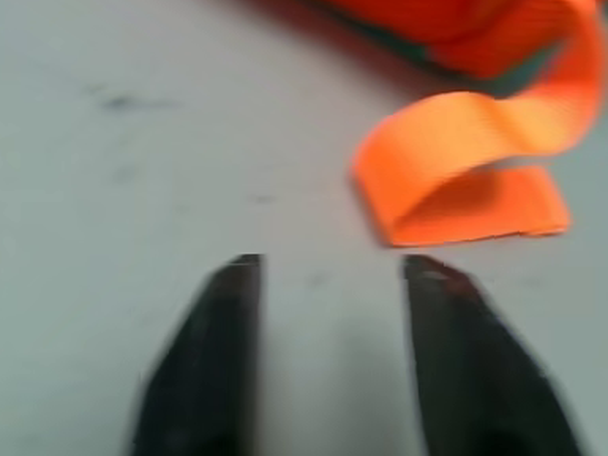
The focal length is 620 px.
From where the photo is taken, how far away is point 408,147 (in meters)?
0.168

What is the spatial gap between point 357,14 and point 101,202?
11.8 cm

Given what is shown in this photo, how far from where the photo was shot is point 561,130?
0.166 meters

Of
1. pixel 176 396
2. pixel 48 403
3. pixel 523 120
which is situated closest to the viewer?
pixel 176 396

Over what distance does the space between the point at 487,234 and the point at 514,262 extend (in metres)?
0.015

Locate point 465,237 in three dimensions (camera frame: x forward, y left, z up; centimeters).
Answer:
(19.6, -5.0, -0.3)

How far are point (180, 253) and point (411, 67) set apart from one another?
0.404ft

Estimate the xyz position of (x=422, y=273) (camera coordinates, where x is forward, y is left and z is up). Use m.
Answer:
(0.121, -0.023, -0.009)

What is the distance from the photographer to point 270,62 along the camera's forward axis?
0.202 meters

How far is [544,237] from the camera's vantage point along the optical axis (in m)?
0.219

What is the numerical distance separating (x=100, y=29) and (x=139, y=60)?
1.5cm

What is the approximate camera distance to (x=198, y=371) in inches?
3.47

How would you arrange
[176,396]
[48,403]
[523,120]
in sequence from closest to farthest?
[176,396] → [48,403] → [523,120]

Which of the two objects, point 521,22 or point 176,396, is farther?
point 521,22

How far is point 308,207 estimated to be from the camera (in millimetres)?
179

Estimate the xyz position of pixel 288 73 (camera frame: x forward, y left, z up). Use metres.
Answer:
(0.203, 0.005, 0.050)

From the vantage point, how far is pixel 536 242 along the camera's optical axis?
216mm

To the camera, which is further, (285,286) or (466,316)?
(285,286)

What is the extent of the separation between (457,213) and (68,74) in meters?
0.122

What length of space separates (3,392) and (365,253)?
0.329ft

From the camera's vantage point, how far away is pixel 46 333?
130mm

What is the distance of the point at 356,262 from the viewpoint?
176 mm

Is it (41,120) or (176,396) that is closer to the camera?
(176,396)
